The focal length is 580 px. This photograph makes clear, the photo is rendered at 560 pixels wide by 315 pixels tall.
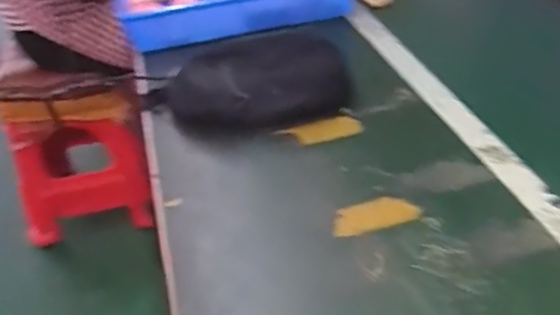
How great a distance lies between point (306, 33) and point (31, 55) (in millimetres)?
924

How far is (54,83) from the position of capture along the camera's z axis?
4.963 feet

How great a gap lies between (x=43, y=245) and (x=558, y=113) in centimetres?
137.8

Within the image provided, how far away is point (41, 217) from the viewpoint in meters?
1.633

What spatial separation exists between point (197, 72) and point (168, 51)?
222 mm

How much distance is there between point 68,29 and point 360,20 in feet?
2.529

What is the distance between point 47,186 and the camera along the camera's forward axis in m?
1.614

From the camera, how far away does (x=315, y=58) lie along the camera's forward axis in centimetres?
90.0

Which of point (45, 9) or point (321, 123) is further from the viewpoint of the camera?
point (45, 9)

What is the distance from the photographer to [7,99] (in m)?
1.477

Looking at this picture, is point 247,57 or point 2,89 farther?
point 2,89

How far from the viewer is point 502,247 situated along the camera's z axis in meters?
0.602

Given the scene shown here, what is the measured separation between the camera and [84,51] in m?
1.537

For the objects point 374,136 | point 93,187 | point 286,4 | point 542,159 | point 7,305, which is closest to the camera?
point 374,136

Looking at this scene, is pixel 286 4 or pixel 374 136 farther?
pixel 286 4

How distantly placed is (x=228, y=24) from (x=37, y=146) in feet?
2.414

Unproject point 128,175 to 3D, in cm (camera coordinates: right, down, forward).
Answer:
(-43.4, 5.1, 167.4)

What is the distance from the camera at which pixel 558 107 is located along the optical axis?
935mm

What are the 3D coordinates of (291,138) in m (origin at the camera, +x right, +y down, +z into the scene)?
(0.015, -0.025, 0.785)

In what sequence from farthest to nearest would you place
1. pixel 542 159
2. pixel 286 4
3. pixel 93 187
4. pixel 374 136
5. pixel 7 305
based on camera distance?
pixel 93 187, pixel 7 305, pixel 286 4, pixel 542 159, pixel 374 136

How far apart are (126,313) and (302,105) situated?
0.899 metres

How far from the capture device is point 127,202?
1681mm

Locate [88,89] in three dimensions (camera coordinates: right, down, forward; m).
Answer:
(-0.506, -0.178, 1.536)
